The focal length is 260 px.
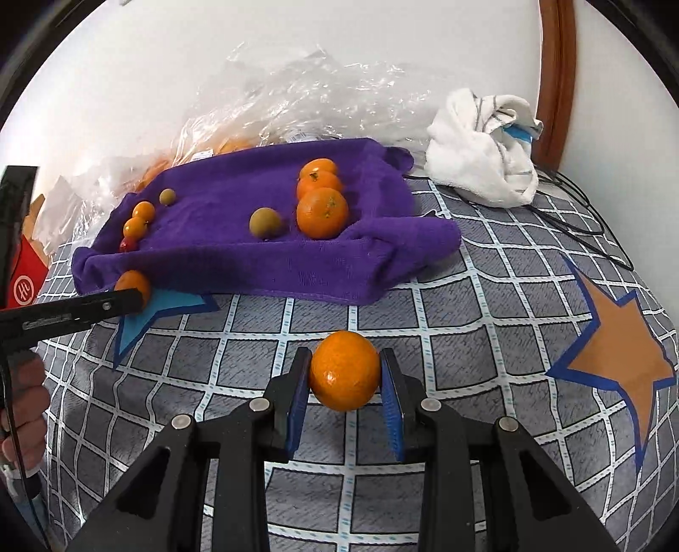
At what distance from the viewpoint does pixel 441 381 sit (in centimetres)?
13.0

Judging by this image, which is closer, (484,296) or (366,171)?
(484,296)

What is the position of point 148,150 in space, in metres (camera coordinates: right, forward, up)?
(-0.441, 0.403, 0.312)

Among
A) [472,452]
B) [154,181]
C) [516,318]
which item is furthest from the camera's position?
[154,181]

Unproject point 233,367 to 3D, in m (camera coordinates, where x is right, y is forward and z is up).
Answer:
(-0.068, 0.146, -0.048)

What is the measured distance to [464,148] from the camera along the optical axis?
0.688ft

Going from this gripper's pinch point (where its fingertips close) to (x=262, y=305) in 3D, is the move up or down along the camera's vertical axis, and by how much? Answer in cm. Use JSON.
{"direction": "up", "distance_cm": 2.6}

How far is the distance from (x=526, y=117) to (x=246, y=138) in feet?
1.383

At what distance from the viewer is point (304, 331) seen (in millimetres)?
159

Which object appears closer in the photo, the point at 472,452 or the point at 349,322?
the point at 472,452

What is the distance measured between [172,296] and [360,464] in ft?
0.622

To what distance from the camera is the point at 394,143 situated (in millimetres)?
333

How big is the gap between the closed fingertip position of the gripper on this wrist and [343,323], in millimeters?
34

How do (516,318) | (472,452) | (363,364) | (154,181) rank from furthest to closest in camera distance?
1. (154,181)
2. (516,318)
3. (363,364)
4. (472,452)

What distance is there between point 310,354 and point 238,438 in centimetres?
5.6

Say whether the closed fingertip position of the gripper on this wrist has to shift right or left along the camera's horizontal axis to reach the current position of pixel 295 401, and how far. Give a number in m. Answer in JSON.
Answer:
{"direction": "left", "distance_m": 0.018}

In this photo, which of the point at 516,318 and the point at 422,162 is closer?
the point at 516,318

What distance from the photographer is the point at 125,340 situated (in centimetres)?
16.1

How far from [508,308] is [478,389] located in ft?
0.204

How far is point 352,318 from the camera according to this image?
0.530ft

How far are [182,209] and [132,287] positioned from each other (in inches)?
5.78

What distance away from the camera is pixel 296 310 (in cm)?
17.0

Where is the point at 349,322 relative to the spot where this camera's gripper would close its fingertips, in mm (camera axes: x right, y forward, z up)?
(2, 31, 16)

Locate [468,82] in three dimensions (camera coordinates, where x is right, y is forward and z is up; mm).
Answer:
(225, 321, 375)

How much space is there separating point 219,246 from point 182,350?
0.257 ft

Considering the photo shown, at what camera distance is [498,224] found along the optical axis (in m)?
0.215

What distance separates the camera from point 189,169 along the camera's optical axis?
1.011 feet
